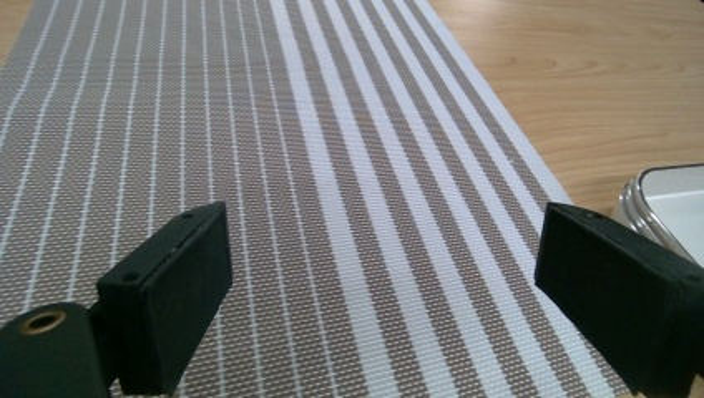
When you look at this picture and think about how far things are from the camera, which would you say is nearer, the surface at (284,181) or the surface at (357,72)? the surface at (284,181)
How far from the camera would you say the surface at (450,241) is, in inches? 7.0 inches
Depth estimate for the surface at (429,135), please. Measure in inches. 8.8 inches
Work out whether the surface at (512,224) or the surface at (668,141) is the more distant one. the surface at (668,141)
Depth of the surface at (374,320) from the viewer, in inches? 5.8 inches
